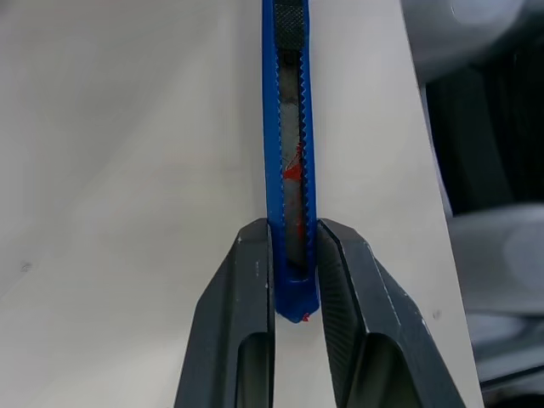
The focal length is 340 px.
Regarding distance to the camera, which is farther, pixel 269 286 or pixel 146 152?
pixel 146 152

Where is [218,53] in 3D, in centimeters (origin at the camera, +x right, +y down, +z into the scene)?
(-1.8, -5.2, 11.4)

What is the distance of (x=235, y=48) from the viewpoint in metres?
0.114

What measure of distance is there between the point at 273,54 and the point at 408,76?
0.055 meters

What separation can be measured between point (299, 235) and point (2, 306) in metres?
0.092

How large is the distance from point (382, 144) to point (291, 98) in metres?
0.036

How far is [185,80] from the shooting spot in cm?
11.2

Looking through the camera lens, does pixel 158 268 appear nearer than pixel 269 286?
No

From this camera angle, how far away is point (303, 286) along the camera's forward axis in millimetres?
93

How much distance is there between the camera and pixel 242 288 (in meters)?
0.067

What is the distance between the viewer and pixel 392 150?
11.6 cm

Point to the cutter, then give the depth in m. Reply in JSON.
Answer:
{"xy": [289, 153], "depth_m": 0.100}

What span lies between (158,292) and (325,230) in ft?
0.178

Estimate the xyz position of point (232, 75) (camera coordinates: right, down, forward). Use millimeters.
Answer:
(-13, -44, 112)

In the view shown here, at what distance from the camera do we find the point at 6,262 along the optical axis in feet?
0.334

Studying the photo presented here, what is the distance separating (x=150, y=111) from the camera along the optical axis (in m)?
0.110

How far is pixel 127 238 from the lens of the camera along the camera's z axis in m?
0.104
